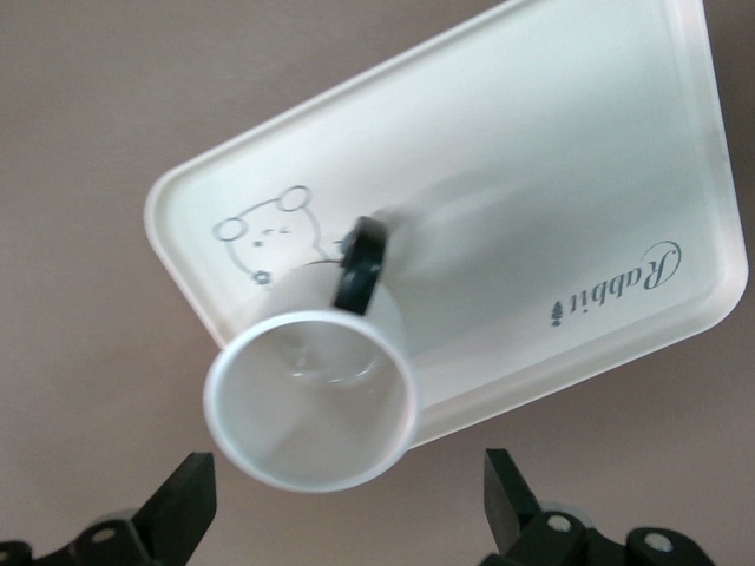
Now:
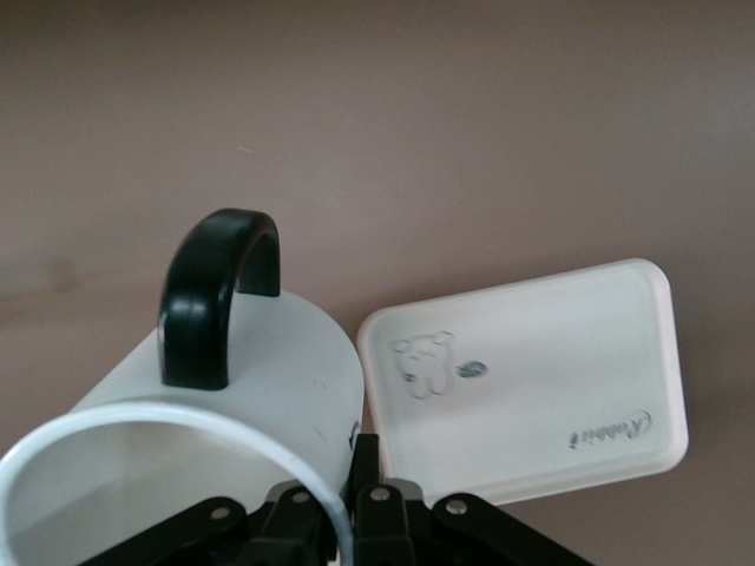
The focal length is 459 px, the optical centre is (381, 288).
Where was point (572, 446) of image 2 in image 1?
[556, 322]
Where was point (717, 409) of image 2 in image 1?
out of view
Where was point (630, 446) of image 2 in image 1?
[651, 301]
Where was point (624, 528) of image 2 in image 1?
[654, 418]
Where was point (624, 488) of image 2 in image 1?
[648, 365]
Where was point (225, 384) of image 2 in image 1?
on the gripper
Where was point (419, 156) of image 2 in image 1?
out of view
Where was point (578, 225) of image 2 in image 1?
out of view
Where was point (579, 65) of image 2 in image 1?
out of view
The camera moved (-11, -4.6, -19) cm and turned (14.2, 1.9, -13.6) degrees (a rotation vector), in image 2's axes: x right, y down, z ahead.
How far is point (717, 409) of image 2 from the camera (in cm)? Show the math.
Same point in image 1: out of view, so can't triangulate
Depth by eye ~ 46.3 cm
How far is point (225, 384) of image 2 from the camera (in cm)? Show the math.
Same point in image 1: it moves with the camera, so can't triangulate
Depth by eye ~ 10.9 cm
